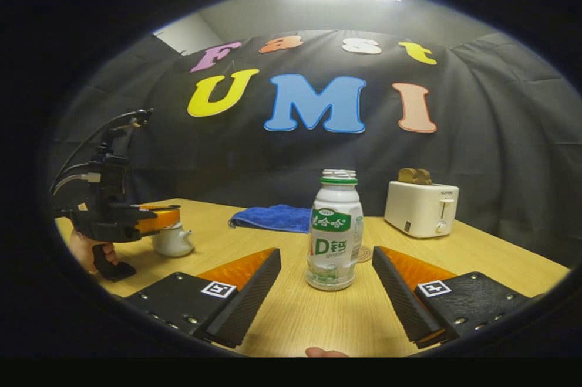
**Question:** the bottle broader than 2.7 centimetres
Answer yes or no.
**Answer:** Yes.

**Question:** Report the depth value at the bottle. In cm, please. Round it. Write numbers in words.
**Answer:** Eighteen centimetres.

